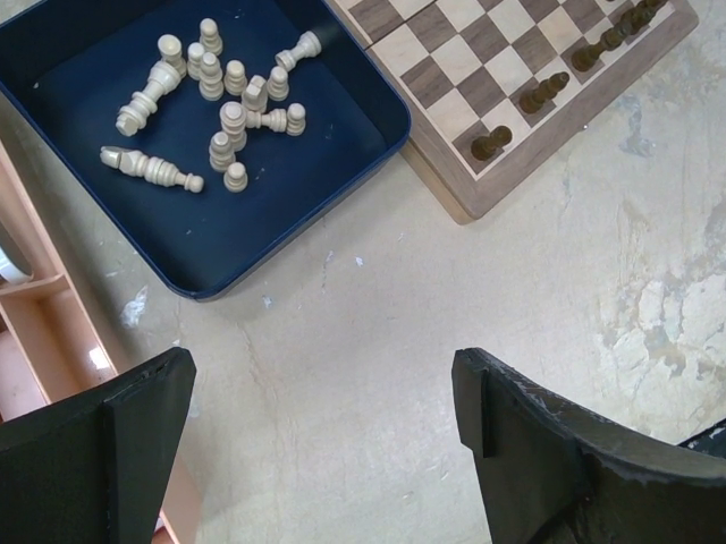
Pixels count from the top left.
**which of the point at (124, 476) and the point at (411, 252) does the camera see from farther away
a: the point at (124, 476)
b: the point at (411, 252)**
b

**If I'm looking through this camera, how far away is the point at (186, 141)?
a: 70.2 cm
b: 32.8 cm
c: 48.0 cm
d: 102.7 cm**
b

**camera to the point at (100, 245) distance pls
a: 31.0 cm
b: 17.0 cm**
a

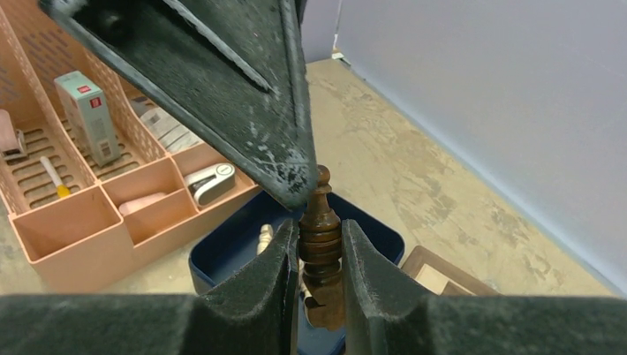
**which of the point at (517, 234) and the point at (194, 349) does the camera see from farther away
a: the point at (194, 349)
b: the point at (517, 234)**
b

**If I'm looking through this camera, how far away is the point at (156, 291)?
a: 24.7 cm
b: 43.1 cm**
b

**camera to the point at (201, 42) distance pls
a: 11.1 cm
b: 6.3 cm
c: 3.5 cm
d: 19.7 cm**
a

